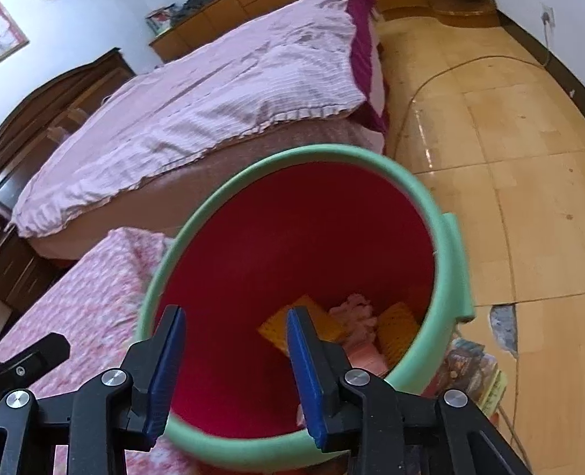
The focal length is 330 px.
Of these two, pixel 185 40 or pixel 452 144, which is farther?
pixel 185 40

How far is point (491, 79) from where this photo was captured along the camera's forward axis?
1.209 metres

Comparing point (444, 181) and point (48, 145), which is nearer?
point (444, 181)

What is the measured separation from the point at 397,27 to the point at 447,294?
2.618 meters

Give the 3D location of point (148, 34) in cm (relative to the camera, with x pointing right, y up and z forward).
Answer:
(-149.3, 224.1, 289.4)

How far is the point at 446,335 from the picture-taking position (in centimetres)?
15.2

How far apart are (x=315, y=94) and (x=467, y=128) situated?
78.8 cm

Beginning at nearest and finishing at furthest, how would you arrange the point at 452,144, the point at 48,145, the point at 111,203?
the point at 111,203 < the point at 452,144 < the point at 48,145

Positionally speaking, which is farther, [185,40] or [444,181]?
[185,40]

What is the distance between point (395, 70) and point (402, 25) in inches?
35.13

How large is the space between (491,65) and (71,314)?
1.852 meters

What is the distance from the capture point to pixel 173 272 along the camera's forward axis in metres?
0.285

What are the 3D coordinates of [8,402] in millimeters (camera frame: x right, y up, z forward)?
(-67, -43, 51)

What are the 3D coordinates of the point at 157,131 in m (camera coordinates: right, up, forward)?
(-0.396, 0.319, 0.901)

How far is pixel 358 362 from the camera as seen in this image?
1.163 feet

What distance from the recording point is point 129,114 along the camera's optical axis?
160.4 centimetres

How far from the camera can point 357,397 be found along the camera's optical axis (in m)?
0.075

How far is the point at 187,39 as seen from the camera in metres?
2.811

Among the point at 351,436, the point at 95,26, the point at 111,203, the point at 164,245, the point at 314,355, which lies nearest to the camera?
the point at 351,436

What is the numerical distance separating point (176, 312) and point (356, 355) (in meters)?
0.300

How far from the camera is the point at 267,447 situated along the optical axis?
132 millimetres

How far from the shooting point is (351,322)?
1.322 ft

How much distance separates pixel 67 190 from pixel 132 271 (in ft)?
3.785
